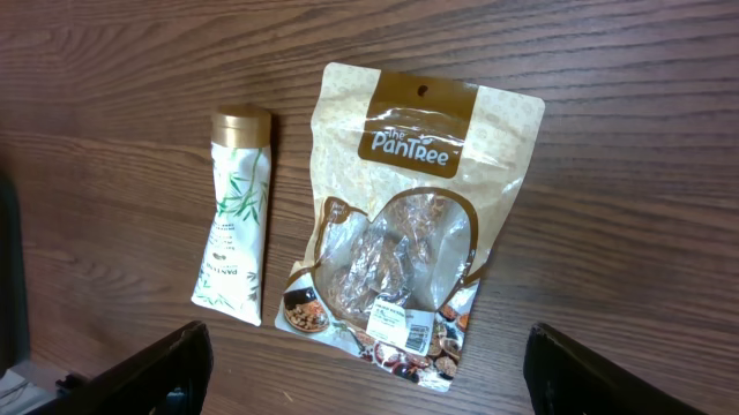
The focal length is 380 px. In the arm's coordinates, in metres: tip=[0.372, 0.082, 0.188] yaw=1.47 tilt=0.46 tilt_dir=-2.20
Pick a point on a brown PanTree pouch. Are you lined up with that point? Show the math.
Brown PanTree pouch: pixel (424, 140)
Going straight down, the gripper lands at: (470, 208)
Offset right in the picture ≈ -0.033 m
Offset up in the picture ≈ 0.046 m
Picture right, in the arm's axes = (cos(yaw), sin(yaw)) = (cos(1.47), sin(1.47)) = (0.101, 0.995)
Picture up, in the arm's axes = (-sin(yaw), cos(yaw)) = (-0.995, 0.101)
Move = offset right × picture right + offset up × picture up = -0.033 × (0.101, 0.995) + 0.046 × (-0.995, 0.101) = (-0.049, -0.028) m
New position = tip + move = (0.372, 0.082) + (-0.049, -0.028) = (0.323, 0.054) m
Distance to move = √((-0.049)² + (-0.028)²) = 0.056 m
Lined up (within 0.02 m)? 0.056 ≥ 0.02, so no
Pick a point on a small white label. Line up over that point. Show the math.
Small white label: pixel (398, 326)
Going straight down, the gripper lands at: (470, 208)
Offset right in the picture ≈ -0.045 m
Offset up in the picture ≈ -0.094 m
Picture right, in the arm's axes = (cos(yaw), sin(yaw)) = (cos(1.47), sin(1.47)) = (0.101, 0.995)
Picture up, in the arm's axes = (-sin(yaw), cos(yaw)) = (-0.995, 0.101)
Move = offset right × picture right + offset up × picture up = -0.045 × (0.101, 0.995) + (-0.094) × (-0.995, 0.101) = (0.089, -0.054) m
New position = tip + move = (0.372, 0.082) + (0.089, -0.054) = (0.461, 0.028) m
Distance to move = √(0.089² + (-0.054)²) = 0.104 m
Lined up to begin with (within 0.02 m)? 0.104 ≥ 0.02, so no
